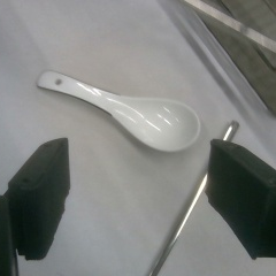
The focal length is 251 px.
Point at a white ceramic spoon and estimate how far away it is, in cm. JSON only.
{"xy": [137, 112], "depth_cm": 19.7}
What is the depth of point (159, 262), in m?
0.184
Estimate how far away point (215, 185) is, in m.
0.095
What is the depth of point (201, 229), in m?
0.191
